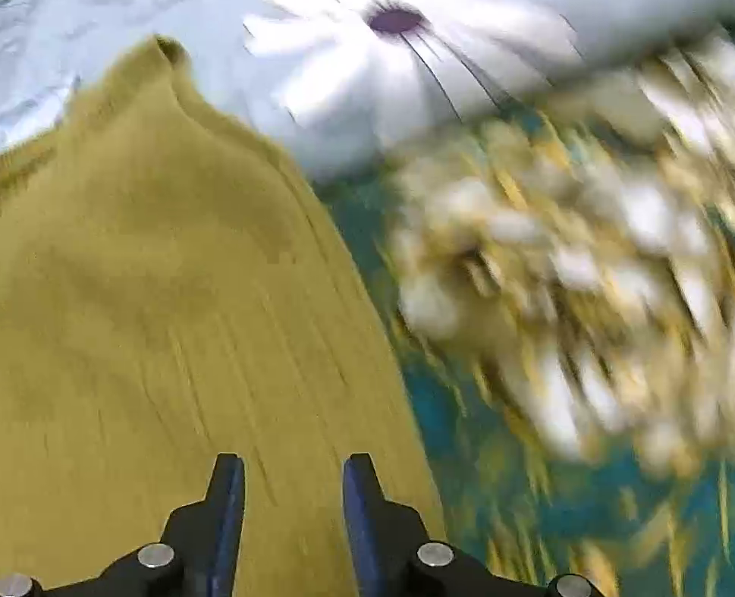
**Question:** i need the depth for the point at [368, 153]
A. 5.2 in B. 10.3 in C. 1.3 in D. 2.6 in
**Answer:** B. 10.3 in

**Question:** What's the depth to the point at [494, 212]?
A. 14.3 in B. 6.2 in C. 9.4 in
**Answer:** C. 9.4 in

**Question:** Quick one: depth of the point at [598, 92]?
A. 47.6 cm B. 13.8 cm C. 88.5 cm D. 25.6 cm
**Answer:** D. 25.6 cm

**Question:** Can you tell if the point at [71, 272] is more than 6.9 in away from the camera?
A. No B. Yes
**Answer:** B. Yes

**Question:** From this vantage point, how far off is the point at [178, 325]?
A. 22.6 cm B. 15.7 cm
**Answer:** A. 22.6 cm

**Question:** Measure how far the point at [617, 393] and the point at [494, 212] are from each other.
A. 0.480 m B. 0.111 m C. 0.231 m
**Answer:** B. 0.111 m

